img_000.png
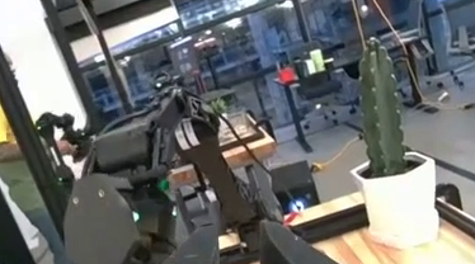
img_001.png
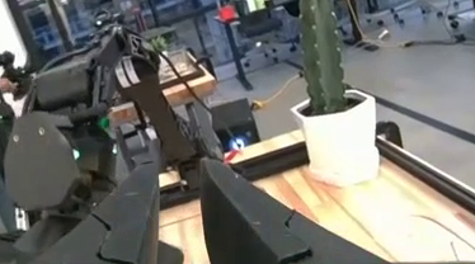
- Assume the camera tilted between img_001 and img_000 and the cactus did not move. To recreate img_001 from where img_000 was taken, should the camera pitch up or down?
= down
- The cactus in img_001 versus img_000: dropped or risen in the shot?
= risen
